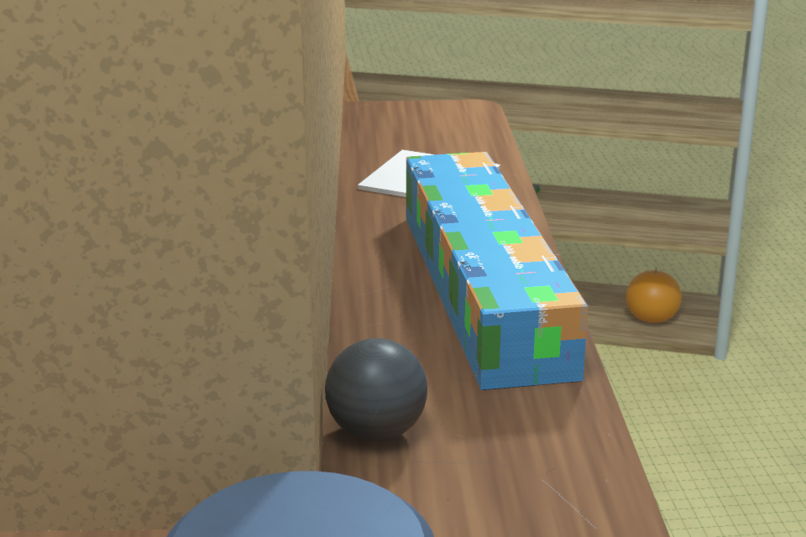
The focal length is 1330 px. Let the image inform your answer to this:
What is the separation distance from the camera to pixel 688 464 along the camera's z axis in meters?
1.614

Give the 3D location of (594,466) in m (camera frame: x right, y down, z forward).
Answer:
(0.072, 0.075, 0.505)

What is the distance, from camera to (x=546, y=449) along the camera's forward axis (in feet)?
1.692

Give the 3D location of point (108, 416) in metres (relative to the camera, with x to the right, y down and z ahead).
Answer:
(-0.099, 0.050, 0.449)

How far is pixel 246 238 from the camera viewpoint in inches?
16.63

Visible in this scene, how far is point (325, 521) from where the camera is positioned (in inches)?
16.33

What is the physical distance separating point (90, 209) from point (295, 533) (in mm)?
119

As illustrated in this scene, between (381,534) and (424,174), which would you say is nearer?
(381,534)

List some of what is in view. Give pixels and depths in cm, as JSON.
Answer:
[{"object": "box", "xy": [494, 273], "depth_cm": 57.3}]

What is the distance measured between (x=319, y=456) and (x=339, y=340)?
0.368 ft

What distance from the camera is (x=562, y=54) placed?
321.9cm

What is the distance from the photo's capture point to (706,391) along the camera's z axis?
69.75 inches

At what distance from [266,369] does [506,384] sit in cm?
14.5

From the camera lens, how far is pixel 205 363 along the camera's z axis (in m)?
0.441

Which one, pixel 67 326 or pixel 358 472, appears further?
pixel 358 472

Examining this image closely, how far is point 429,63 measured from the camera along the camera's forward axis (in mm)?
3154

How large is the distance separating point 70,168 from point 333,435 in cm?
16.7

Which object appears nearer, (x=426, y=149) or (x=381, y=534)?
(x=381, y=534)
